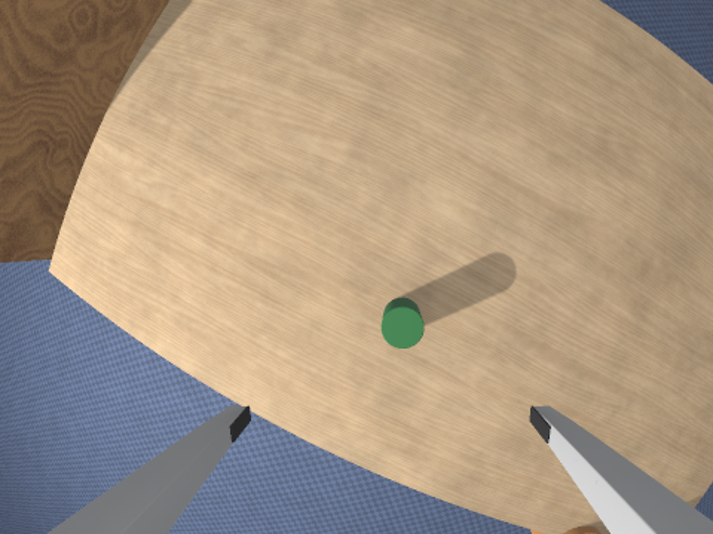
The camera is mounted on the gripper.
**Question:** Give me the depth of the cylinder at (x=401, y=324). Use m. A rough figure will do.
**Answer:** 0.36m

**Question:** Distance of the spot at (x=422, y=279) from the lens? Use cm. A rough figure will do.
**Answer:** 42cm

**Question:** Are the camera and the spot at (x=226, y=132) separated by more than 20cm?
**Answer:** yes

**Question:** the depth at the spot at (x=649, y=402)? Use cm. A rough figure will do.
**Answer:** 40cm

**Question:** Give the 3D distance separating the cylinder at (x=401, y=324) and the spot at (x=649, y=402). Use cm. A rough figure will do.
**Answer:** 35cm

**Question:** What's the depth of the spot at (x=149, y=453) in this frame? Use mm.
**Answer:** 1320mm

